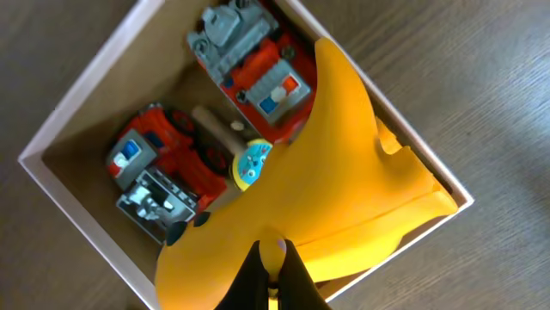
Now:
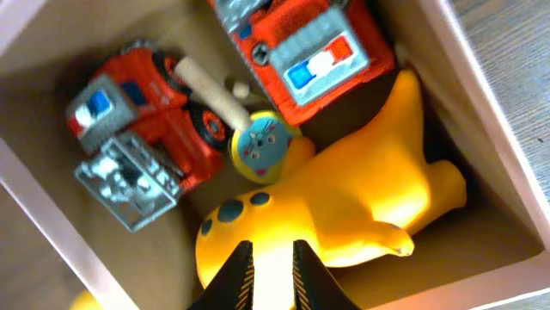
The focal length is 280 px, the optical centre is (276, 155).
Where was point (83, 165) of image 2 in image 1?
[123, 197]
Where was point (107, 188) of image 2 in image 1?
[142, 209]
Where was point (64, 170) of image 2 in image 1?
[107, 203]
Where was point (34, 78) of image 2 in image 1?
[83, 140]
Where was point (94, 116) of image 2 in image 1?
[128, 159]
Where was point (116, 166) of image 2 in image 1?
[148, 192]
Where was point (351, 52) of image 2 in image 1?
[297, 85]
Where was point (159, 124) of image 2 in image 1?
[174, 160]
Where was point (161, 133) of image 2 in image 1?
[177, 166]
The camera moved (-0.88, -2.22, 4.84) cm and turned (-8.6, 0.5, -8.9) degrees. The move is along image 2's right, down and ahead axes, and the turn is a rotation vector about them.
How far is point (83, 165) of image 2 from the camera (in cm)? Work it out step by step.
Match in image 1: (123, 197)
Lens distortion: small
Corrected for the turn = (123, 197) rotated by (8.6, -0.5, 8.9) degrees = (119, 131)
Disparity in x = 119 - 83 = 36 px
Pixels from centre = 119 - 276 = -157 px
Depth = (focal length * move right - pixels from centre * move ahead) / disparity = (280 * (-0.88) - (-157) * 4.84) / 36 = (-246.4 - (-759.88)) / 36 = 513.48 / 36 = 14.3 cm
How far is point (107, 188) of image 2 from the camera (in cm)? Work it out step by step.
Match in image 1: (142, 209)
Lens distortion: small
Corrected for the turn = (142, 209) rotated by (8.6, -0.5, 8.9) degrees = (137, 145)
Disparity in y = 145 - 188 = -43 px
Pixels from centre = 145 - 155 = -10 px
Depth = (focal length * move down - pixels from centre * move ahead) / disparity = (280 * (-2.22) - (-10) * 4.84) / (-43) = (-621.6 - (-48.4)) / (-43) = -573.2 / (-43) = 13.3 cm
